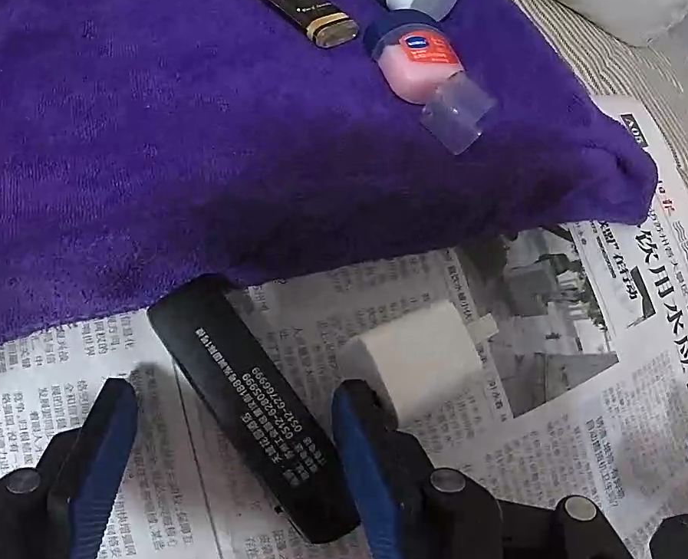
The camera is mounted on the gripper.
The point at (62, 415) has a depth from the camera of 10.8 cm.
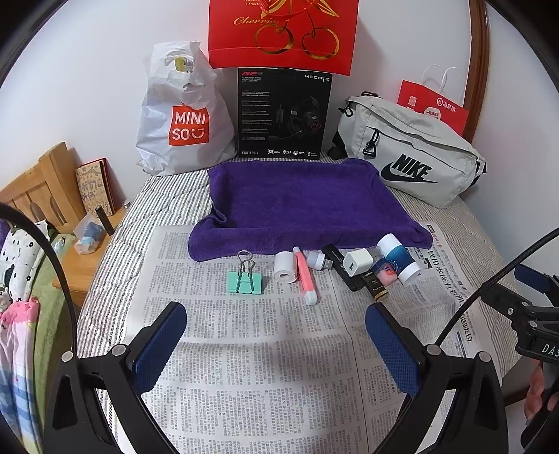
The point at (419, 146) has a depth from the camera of 37.2 cm.
